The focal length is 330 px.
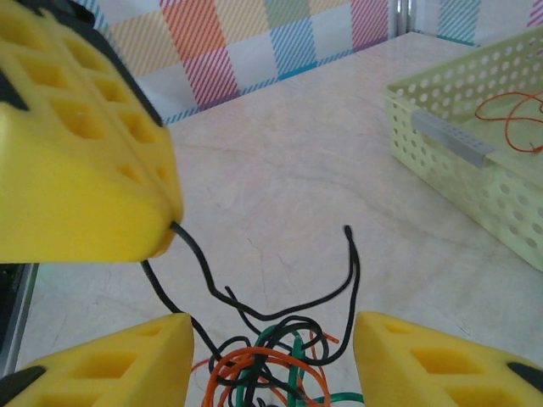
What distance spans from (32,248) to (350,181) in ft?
1.084

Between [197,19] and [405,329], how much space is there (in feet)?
2.013

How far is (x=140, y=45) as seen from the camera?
1.814ft

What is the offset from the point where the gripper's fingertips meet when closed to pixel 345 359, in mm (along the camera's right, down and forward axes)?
(52, 71, 135)

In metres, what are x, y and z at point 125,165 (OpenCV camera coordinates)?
(-0.031, -0.008, 0.072)

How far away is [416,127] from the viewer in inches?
11.36

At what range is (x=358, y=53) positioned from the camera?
634mm

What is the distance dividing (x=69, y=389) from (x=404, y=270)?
25.7 cm

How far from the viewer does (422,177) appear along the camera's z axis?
13.18 inches

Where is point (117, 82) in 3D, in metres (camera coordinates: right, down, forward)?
(-0.041, -0.034, 0.091)

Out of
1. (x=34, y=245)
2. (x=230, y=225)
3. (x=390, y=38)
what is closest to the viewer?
(x=34, y=245)

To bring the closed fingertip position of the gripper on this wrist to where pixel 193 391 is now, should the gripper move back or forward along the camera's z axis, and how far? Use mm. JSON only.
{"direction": "forward", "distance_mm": 142}

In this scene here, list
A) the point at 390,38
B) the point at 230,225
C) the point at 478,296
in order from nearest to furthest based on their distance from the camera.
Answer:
the point at 478,296 → the point at 230,225 → the point at 390,38

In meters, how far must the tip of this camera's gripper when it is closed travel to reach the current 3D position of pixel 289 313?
0.178

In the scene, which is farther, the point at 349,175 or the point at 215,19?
the point at 215,19

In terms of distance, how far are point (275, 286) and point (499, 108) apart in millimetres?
342

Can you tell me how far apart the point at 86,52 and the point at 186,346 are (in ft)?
0.273

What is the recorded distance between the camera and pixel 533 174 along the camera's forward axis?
0.671 ft

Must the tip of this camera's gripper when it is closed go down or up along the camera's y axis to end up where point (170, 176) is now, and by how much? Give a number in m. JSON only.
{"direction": "up", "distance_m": 0.042}

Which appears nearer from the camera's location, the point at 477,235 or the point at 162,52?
the point at 477,235

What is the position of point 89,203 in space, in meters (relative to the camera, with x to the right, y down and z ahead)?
(-0.035, 0.000, 0.066)

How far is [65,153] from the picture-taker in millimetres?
60

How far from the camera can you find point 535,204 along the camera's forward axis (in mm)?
215

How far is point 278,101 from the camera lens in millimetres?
554

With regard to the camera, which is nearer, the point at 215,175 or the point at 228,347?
the point at 228,347

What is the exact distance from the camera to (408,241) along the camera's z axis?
28.9cm

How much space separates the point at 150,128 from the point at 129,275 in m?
0.277
